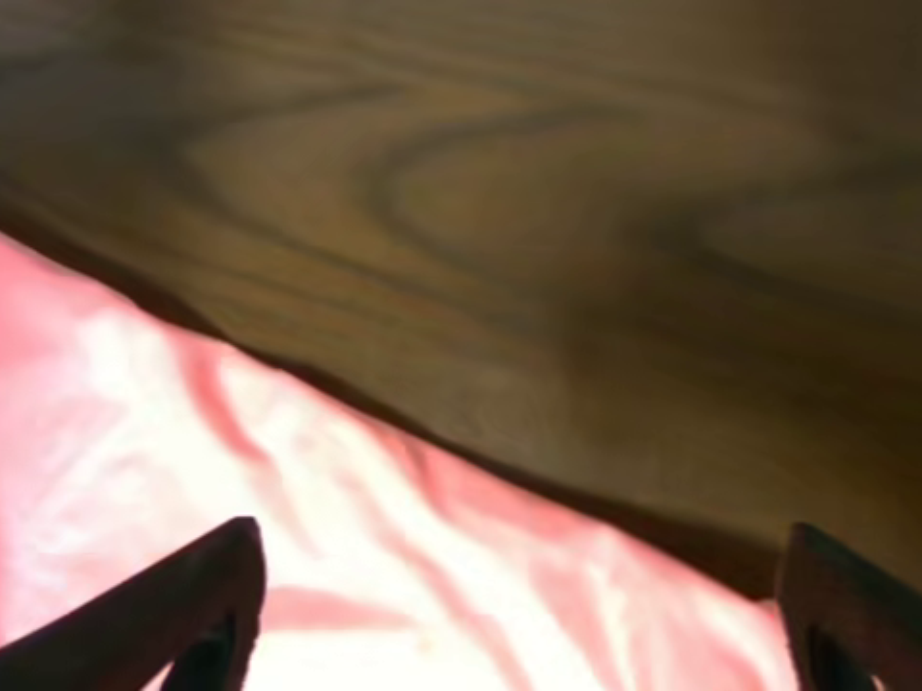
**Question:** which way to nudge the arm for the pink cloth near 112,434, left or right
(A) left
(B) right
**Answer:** A

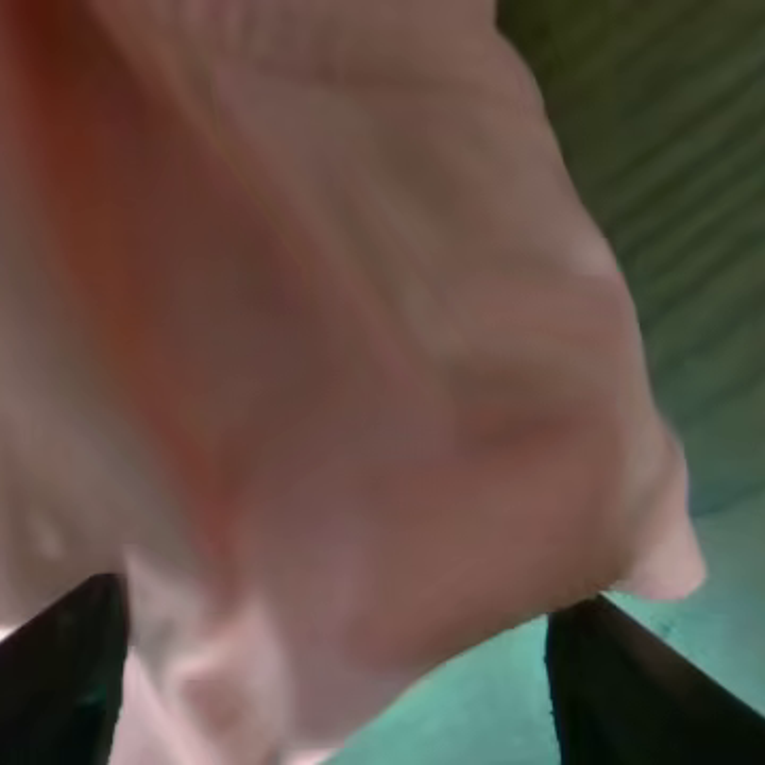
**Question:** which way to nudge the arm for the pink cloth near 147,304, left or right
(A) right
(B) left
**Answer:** B

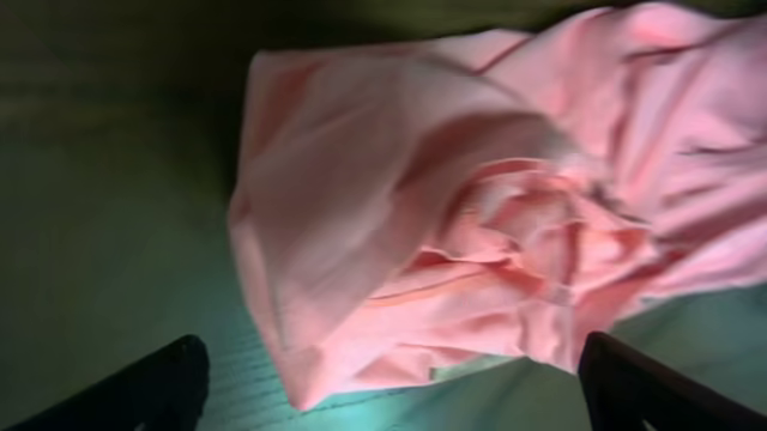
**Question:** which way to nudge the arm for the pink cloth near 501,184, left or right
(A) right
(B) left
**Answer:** A

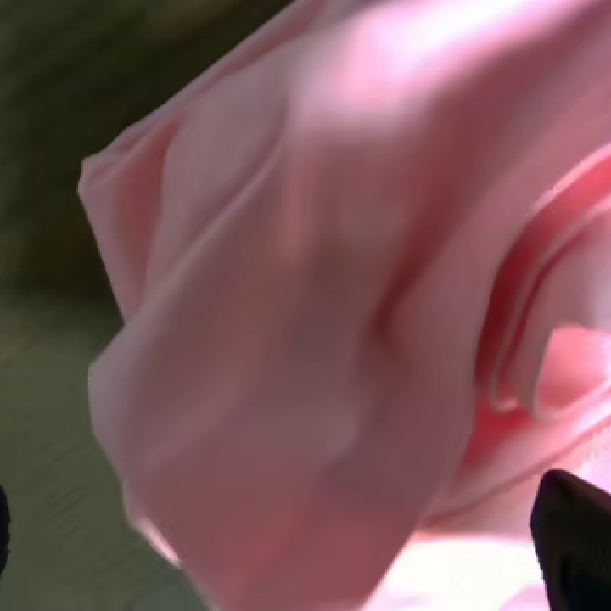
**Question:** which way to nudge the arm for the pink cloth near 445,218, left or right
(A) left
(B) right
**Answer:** B

